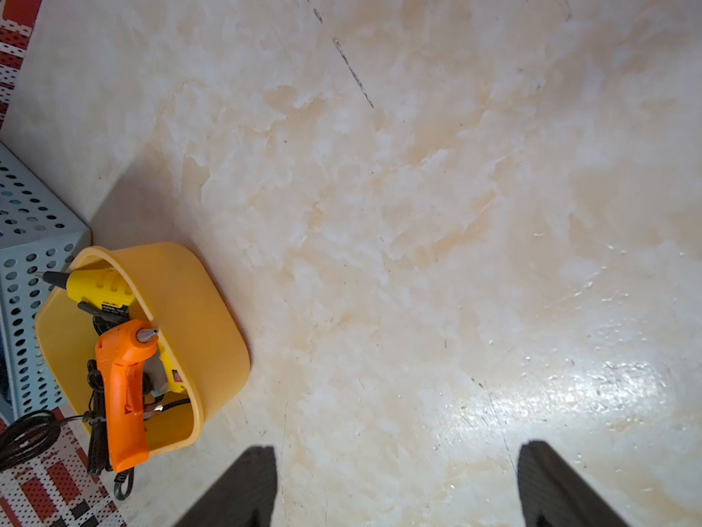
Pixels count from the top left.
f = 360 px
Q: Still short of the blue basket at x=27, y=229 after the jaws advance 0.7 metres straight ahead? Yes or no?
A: no
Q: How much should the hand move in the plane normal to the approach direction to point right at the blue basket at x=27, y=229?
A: 0.358 metres to the left and 0.033 metres down
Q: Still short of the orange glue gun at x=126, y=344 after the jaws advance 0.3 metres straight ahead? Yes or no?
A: no
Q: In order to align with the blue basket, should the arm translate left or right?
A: left
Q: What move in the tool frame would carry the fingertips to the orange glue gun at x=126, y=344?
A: 0.210 metres to the left, 0.085 metres down and 0.161 metres forward
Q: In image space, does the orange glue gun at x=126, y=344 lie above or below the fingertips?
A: above
